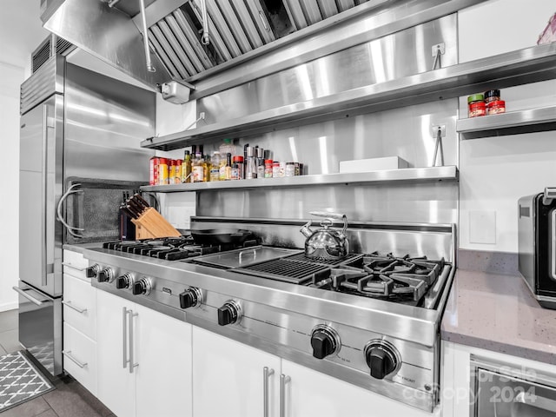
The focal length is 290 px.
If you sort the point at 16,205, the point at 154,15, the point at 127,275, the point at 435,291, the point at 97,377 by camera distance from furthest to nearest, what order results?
the point at 16,205, the point at 154,15, the point at 97,377, the point at 127,275, the point at 435,291

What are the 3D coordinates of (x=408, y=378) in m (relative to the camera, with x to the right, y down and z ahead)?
(0.30, 0.39, 0.67)

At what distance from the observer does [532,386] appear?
59 cm

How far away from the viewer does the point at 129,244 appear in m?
1.64

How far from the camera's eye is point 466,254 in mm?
1221

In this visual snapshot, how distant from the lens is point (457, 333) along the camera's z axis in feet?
2.11

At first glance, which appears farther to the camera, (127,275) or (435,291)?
(127,275)

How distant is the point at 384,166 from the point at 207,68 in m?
1.51

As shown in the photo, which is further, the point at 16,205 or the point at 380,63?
the point at 16,205

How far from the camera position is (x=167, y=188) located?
2.01 metres

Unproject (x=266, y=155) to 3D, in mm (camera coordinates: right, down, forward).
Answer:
(-73, -326, 1809)

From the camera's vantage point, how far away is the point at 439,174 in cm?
110

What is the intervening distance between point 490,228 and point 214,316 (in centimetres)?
115

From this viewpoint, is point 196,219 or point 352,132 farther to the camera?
point 196,219

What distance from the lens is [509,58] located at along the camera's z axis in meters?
0.97

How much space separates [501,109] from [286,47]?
1.17m

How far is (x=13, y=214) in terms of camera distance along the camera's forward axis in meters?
3.37

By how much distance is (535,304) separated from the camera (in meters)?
0.80

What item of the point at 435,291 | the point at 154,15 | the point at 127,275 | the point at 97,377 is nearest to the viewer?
the point at 435,291

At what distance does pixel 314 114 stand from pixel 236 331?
109cm

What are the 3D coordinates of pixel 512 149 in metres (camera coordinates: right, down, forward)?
(0.93, -0.23, 1.16)

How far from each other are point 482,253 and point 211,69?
1.90 metres

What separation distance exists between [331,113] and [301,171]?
356 mm
